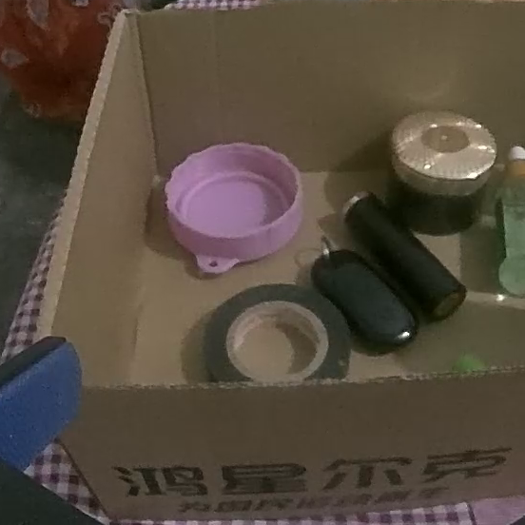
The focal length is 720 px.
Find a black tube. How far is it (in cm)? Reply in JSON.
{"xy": [404, 256], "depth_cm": 34.0}
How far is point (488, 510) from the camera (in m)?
0.271
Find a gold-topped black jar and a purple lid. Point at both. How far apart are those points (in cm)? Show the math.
Gold-topped black jar: at (442, 164), depth ~ 35.4 cm
Purple lid: at (233, 206), depth ~ 37.3 cm
Gap in the image plane ~ 10.8 cm
Depth gap = 37.3 - 35.4 = 1.9 cm
Total distance = sqrt(gap in the image plane**2 + depth gap**2) = sqrt(10.8**2 + 1.9**2) = 11.0 cm
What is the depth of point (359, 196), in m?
0.368
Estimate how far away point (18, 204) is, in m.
1.031
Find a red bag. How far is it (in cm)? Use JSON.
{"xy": [41, 2], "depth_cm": 93.5}
